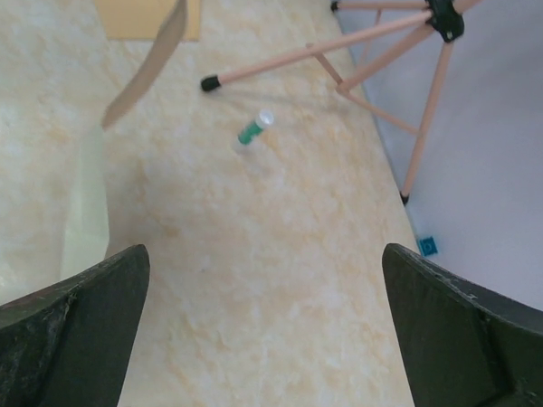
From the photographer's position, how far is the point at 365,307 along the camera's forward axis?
57.3 cm

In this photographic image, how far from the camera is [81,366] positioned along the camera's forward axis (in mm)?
96

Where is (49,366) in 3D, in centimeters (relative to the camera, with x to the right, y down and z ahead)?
(-4.7, 3.5, 8.2)

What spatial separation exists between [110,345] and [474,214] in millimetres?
639

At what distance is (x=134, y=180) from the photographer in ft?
1.474

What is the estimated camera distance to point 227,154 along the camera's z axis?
528mm

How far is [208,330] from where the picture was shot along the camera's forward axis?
17.34 inches

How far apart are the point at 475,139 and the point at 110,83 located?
21.24 inches

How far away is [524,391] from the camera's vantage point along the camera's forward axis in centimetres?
6.7

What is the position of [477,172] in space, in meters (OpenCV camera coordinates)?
(0.329, -0.050, 0.619)

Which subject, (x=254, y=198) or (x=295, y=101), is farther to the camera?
(x=295, y=101)

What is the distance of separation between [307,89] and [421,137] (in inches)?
7.92

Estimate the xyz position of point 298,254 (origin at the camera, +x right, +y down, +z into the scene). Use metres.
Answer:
(0.037, 0.070, 0.538)

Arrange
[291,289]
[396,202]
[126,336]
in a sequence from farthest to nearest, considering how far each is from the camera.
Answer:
1. [396,202]
2. [291,289]
3. [126,336]

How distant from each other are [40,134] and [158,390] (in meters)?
0.292

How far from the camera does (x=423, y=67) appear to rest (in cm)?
66.9

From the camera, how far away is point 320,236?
57.0 cm

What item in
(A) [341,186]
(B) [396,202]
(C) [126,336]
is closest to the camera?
(C) [126,336]

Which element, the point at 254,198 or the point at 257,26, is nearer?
the point at 254,198

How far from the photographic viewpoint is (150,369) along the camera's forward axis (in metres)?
0.396

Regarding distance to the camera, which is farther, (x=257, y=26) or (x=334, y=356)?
(x=257, y=26)

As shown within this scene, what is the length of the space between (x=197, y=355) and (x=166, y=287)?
0.082 m

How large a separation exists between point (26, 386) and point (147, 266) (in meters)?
0.075
